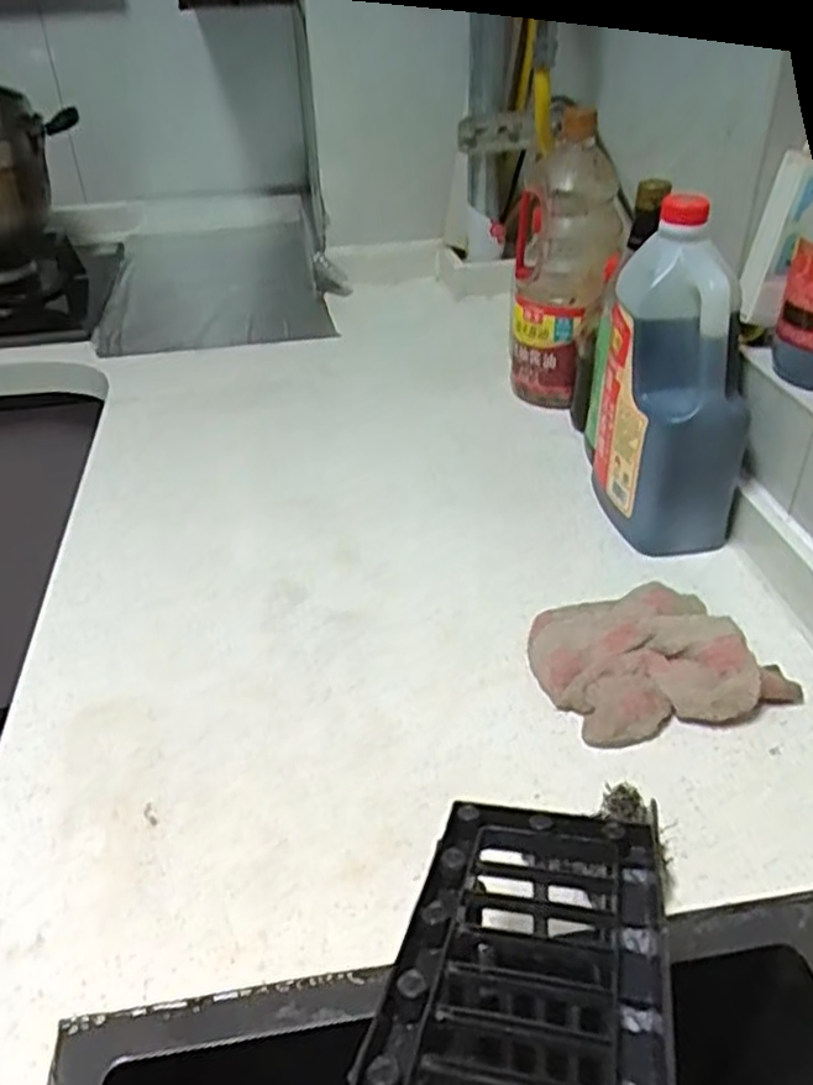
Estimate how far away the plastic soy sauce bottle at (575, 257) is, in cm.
84.4
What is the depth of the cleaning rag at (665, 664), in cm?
56.6
